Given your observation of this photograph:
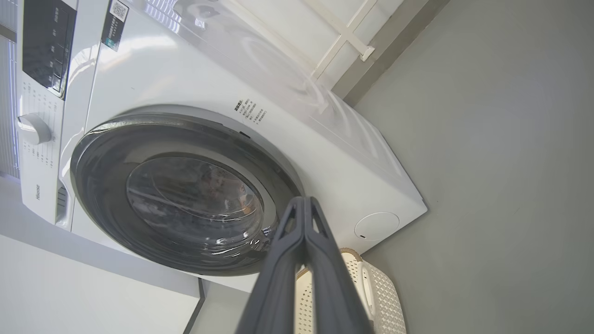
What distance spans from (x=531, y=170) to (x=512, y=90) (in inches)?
8.35

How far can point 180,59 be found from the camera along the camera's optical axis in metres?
0.30

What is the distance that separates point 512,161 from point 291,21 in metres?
0.96

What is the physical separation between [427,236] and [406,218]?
6.4cm

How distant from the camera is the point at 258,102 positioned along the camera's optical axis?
34.2 cm

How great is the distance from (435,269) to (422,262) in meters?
0.03

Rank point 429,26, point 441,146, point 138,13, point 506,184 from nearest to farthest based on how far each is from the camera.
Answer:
point 138,13 → point 506,184 → point 441,146 → point 429,26

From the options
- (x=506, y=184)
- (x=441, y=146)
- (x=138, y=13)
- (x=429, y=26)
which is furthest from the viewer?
(x=429, y=26)

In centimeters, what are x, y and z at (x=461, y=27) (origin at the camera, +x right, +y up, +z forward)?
(55.0, 46.8, 73.5)

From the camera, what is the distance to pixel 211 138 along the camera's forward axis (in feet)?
1.05

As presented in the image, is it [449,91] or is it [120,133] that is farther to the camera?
[449,91]

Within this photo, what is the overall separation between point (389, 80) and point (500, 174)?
2.105 feet

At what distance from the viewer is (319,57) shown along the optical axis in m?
1.10

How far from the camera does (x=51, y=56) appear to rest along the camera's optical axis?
30.4cm

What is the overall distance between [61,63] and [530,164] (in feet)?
2.52

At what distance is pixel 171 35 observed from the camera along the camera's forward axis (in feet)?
0.95

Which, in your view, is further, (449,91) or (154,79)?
(449,91)

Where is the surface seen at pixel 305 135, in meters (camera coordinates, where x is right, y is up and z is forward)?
(0.015, 0.053, 0.375)

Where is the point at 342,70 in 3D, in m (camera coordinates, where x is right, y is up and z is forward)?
(0.229, 0.484, 1.131)

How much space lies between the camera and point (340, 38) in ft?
3.41

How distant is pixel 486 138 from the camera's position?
0.49 m

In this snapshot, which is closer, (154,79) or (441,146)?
(154,79)

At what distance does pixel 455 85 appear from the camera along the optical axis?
64.2cm
